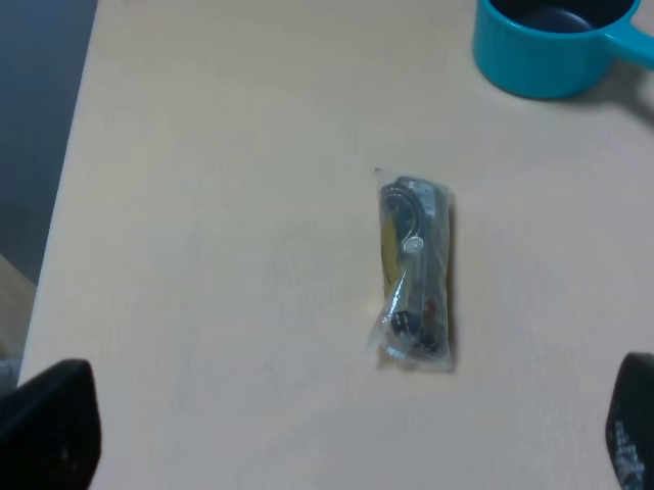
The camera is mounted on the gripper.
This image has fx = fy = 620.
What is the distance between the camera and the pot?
roughly 17.5 in

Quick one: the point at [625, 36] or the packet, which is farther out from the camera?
the point at [625, 36]

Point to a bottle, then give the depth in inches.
I can't find the bottle in this picture.

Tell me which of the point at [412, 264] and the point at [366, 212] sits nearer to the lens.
the point at [412, 264]

